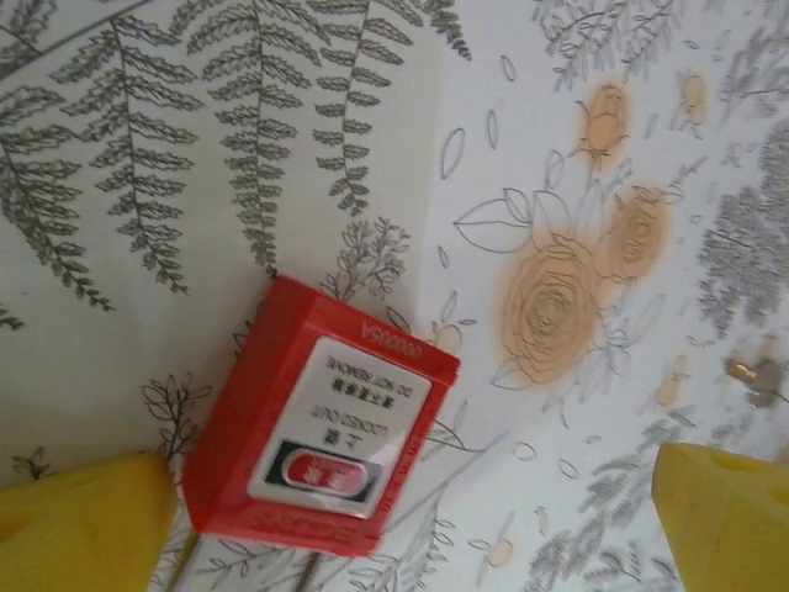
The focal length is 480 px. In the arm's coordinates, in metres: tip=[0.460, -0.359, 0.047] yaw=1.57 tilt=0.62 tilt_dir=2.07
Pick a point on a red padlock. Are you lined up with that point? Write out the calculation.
Red padlock: at (323, 426)
Spot straight below the gripper: (399, 465)
Gap right in the picture ≈ -0.015 m
Gap up in the picture ≈ 0.012 m
Picture right, in the arm's axes = (cos(yaw), sin(yaw)) = (cos(1.57), sin(1.57)) = (0.001, 1.000)
Picture up, in the arm's axes = (-sin(yaw), cos(yaw)) = (-1.000, 0.001)
Move = gap right × picture right + gap up × picture up = -0.015 × (0.001, 1.000) + 0.012 × (-1.000, 0.001) = (-0.012, -0.015) m
New position = tip + move = (0.460, -0.359) + (-0.012, -0.015) = (0.448, -0.374) m
Length of the move = √((-0.012)² + (-0.015)²) = 0.019 m
Lined up (within 0.02 m)? 0.019 < 0.02, so yes
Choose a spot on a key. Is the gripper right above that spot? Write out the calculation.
Key: at (755, 376)
Spot straight below the gripper: (399, 465)
Gap right in the picture ≈ 0.201 m
Gap up in the picture ≈ -0.027 m (as if seen from straight overhead; perspective puts the point's pixel above the landing spot)
Picture right, in the arm's axes = (cos(yaw), sin(yaw)) = (cos(1.57), sin(1.57)) = (0.001, 1.000)
Picture up, in the arm's axes = (-sin(yaw), cos(yaw)) = (-1.000, 0.001)
Move = gap right × picture right + gap up × picture up = 0.201 × (0.001, 1.000) + (-0.027) × (-1.000, 0.001) = (0.027, 0.201) m
New position = tip + move = (0.460, -0.359) + (0.027, 0.201) = (0.487, -0.158) m
Length of the move = √(0.027² + 0.201²) = 0.203 m
Lined up (within 0.02 m)? 0.203 ≥ 0.02, so no
